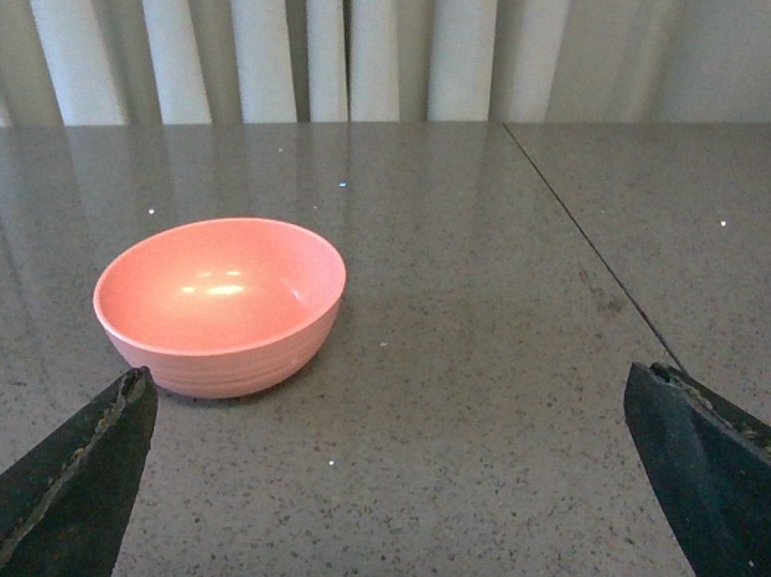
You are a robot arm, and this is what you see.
L/R of the bowl at x=216, y=303 w.r.t. gripper = left
gripper advance needed to reach the bowl at x=216, y=303 (centimetres) = 23.3
